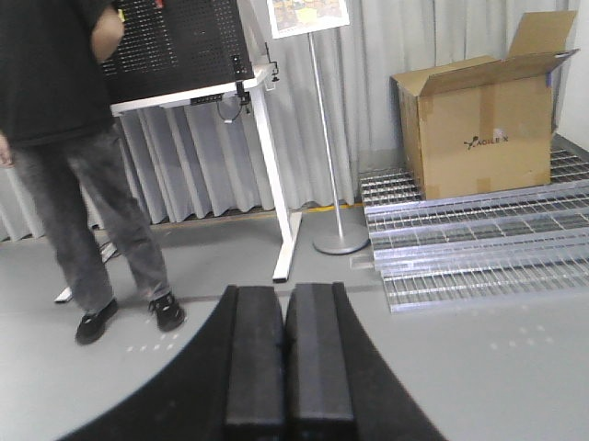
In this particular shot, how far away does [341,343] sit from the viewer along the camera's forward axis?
0.313 feet

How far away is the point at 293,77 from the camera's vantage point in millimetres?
2346

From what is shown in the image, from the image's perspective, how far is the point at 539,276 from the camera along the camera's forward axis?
164.2 cm

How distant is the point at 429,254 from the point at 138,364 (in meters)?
1.136

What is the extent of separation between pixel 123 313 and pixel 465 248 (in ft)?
4.617

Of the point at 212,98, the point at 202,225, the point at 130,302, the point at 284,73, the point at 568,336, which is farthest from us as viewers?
the point at 202,225

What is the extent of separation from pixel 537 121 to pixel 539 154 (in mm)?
136

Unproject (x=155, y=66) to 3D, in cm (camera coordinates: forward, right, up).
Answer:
(170.7, -47.8, 50.2)

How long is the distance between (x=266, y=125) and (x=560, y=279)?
4.130 ft

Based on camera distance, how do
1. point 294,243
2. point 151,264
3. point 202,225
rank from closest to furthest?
point 151,264 < point 294,243 < point 202,225

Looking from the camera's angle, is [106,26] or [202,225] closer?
[106,26]

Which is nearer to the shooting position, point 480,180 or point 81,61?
point 81,61

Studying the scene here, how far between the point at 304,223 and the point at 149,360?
1098mm

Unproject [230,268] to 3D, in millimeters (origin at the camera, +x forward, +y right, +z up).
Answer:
(2120, -249, -319)

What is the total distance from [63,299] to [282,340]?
7.563ft

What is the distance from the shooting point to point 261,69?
1830 mm

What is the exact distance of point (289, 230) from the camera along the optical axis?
2.163m

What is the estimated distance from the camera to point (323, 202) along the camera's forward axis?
2591 mm

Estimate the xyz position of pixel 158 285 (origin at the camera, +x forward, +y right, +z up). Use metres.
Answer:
(1.835, -0.503, -0.342)

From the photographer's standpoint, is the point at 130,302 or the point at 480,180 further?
the point at 130,302

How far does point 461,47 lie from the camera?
227.1 cm

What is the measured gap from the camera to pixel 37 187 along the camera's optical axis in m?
1.583

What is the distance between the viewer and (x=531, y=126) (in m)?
1.760
